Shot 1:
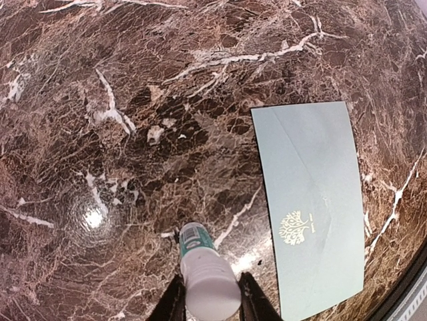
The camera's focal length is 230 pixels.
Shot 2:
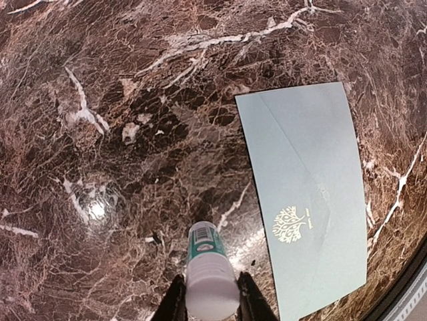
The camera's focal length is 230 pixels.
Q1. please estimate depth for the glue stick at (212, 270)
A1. around 8.7 cm

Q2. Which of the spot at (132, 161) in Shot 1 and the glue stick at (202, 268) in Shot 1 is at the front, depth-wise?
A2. the glue stick at (202, 268) in Shot 1

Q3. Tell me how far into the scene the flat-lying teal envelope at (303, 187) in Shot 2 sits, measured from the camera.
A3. around 17.8 cm

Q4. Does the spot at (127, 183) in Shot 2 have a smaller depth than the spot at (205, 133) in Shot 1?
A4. yes

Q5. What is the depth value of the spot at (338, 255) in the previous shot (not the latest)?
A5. around 19.7 cm

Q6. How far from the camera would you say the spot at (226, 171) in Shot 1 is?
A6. around 18.8 cm

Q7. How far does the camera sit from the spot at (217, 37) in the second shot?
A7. around 17.1 cm

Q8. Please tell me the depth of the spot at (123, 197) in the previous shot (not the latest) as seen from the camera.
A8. around 17.6 cm

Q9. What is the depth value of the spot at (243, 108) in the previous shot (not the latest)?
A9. around 19.3 cm

